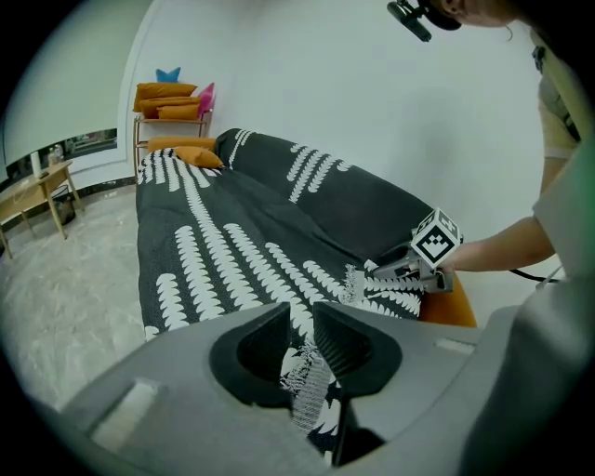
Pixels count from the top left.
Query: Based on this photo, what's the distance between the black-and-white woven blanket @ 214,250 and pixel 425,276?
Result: 17.6 inches
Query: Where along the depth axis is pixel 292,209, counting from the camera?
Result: 21.9 inches
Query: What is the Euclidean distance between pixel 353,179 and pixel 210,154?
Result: 30.1 inches
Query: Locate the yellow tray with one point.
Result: No yellow tray in this image
